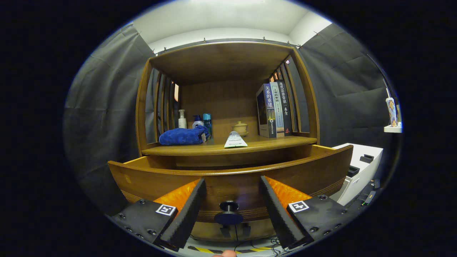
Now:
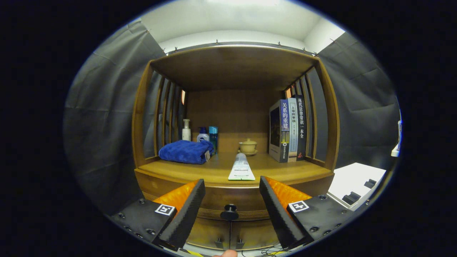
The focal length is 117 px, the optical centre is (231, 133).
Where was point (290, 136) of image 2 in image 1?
[275, 114]
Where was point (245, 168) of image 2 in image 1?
[238, 139]
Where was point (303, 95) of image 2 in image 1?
[283, 79]
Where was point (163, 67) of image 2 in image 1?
[160, 64]
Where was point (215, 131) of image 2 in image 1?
[208, 117]
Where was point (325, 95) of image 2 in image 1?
[301, 76]
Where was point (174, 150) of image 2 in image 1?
[173, 134]
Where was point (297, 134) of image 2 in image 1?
[282, 112]
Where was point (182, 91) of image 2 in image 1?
[176, 85]
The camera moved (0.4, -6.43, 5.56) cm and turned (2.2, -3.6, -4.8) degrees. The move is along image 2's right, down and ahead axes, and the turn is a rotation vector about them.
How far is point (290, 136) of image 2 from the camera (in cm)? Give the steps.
Match in image 1: (275, 114)
Lens distortion: too large to triangulate
Estimated depth ~ 35.9 cm
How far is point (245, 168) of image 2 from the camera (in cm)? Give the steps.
Match in image 1: (238, 139)
Lens distortion: too large to triangulate
Estimated depth ~ 27.6 cm
